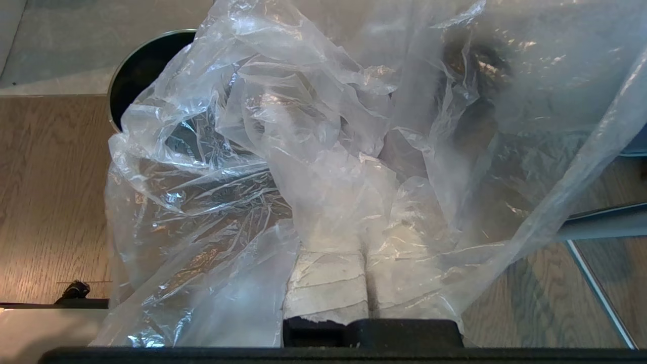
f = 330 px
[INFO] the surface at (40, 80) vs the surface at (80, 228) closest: The surface at (80, 228).
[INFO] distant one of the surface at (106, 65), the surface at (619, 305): The surface at (106, 65).
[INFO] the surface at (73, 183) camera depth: 73.8 centimetres.
